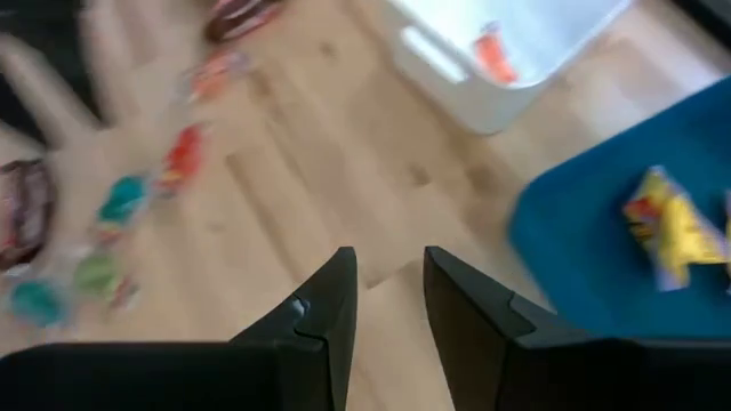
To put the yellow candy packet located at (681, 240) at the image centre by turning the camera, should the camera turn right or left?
Right.
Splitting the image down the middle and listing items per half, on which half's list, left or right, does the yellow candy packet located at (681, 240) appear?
Right.
